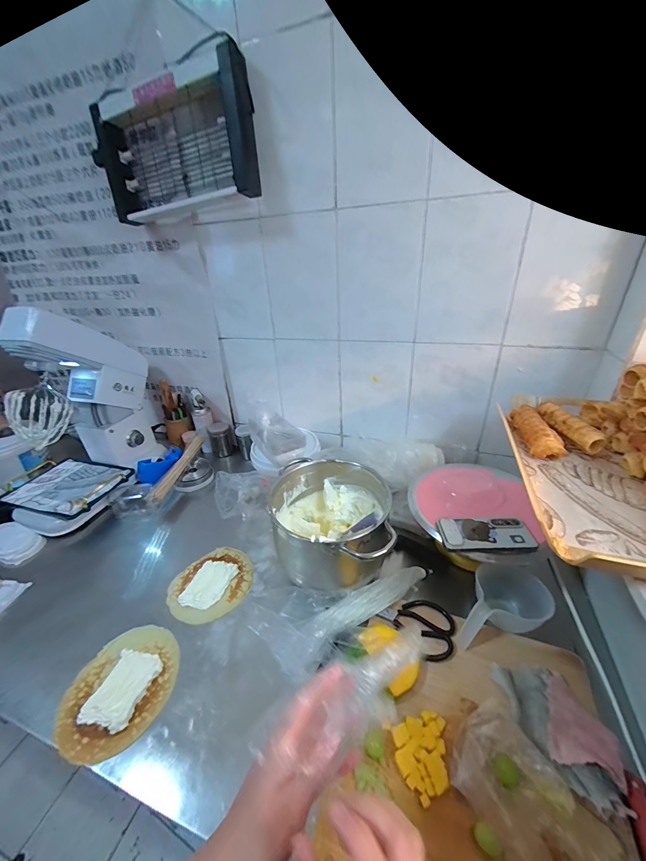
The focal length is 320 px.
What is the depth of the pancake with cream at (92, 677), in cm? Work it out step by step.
Opposite edges: (166, 629), (66, 760)
Actual size across the view ≈ 27.7 cm
Apparent size = sqrt((166 - 66)^2 + (760 - 629)^2) = 165 px
Depth = focal length * actual size / apparent size = 320 * 27.7 / 165 = 53.7 cm
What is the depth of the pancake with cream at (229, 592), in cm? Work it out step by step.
Opposite edges: (170, 613), (251, 562)
Actual size across the view ≈ 20.7 cm
Apparent size = sqrt((251 - 170)^2 + (613 - 562)^2) = 96 px
Depth = focal length * actual size / apparent size = 320 * 20.7 / 96 = 69.0 cm
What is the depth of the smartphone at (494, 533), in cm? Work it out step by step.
Opposite edges: (439, 535), (533, 536)
Actual size across the view ≈ 17.6 cm
Apparent size = sqrt((533 - 439)^2 + (536 - 535)^2) = 94 px
Depth = focal length * actual size / apparent size = 320 * 17.6 / 94 = 59.9 cm
